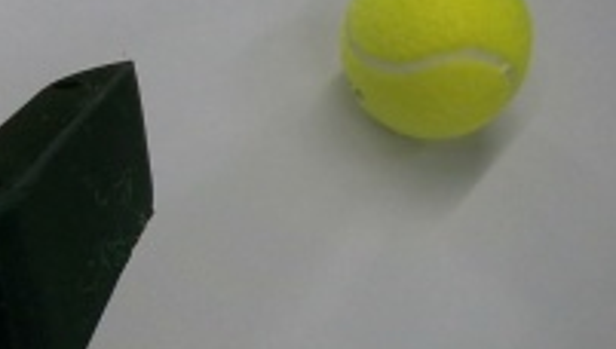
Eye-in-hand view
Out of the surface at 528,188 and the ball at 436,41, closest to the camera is the ball at 436,41.
